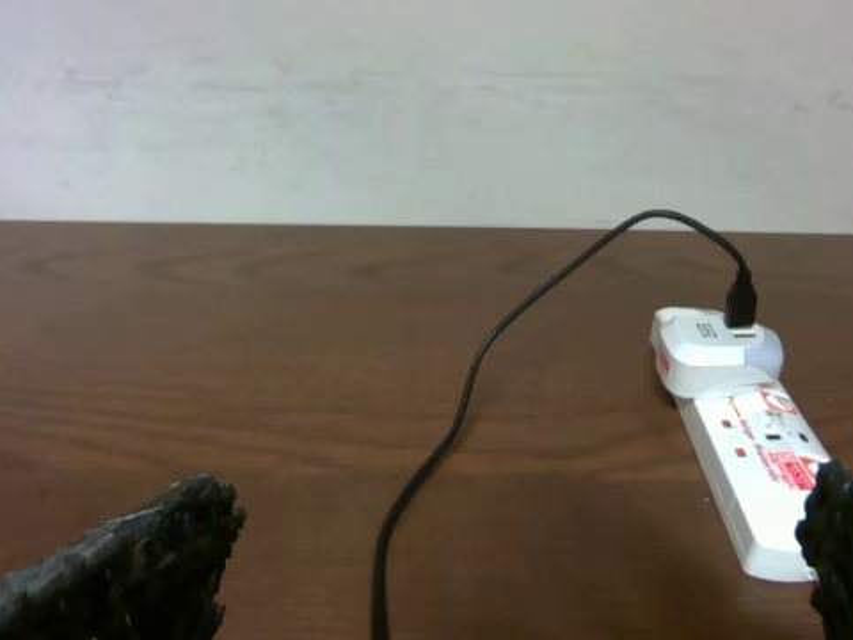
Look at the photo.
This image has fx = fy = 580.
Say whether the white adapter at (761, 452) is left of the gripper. No.
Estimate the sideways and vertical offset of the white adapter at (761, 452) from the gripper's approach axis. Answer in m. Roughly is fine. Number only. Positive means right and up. [0.13, -0.11]
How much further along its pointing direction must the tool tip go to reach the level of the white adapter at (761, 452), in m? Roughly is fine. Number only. 0.17
